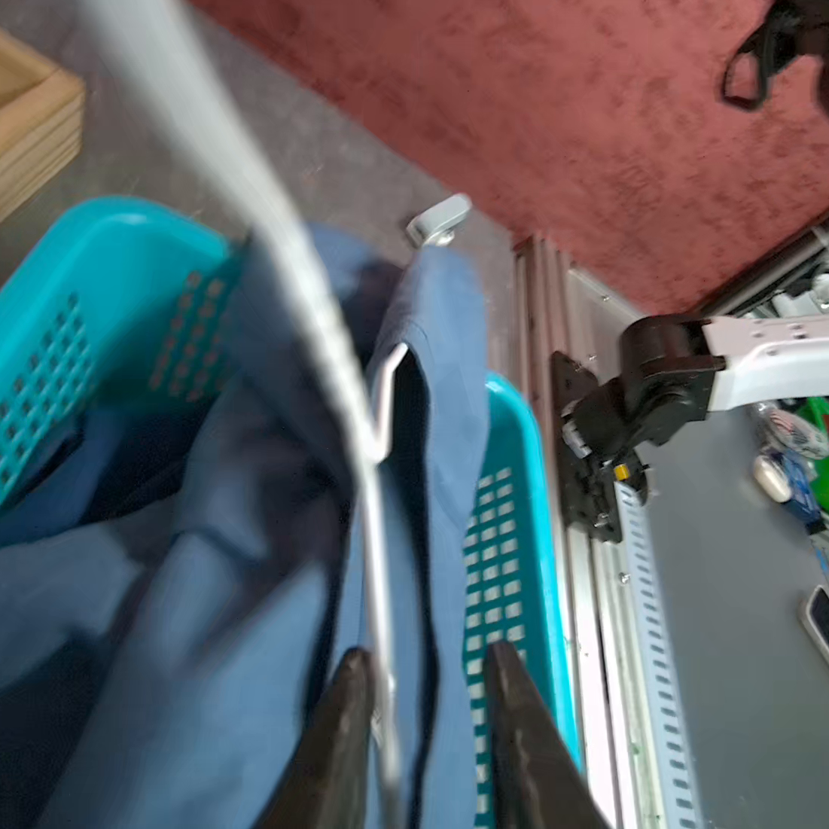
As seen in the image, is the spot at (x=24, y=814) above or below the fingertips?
Below.
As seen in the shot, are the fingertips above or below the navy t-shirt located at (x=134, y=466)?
Below.
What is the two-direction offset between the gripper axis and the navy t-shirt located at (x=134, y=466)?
Left by 12.9 centimetres, down by 4.3 centimetres.
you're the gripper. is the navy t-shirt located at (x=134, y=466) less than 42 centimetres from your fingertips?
Yes.
